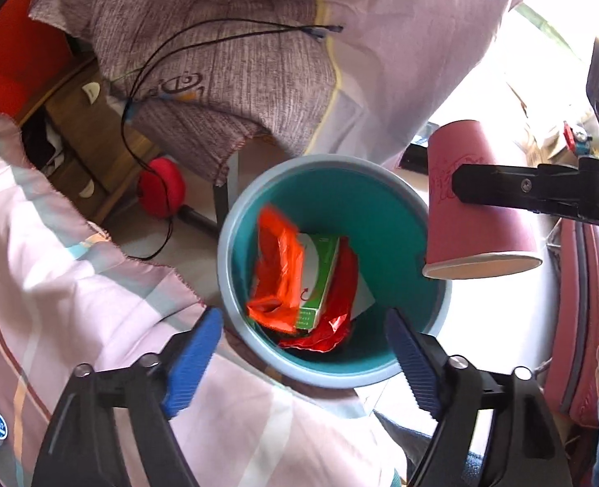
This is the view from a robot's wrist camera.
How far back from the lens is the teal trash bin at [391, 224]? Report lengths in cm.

The teal trash bin at [391, 224] sits about 30.4 cm away.

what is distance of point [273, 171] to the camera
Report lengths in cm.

25.0 cm or so.

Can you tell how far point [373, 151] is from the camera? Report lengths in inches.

Somewhere near 17.4 in.

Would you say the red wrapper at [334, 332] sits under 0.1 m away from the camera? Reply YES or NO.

NO

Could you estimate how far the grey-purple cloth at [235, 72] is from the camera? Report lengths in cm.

Estimated at 24.3 cm.

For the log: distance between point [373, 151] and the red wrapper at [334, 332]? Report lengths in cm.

Just about 34.3 cm.

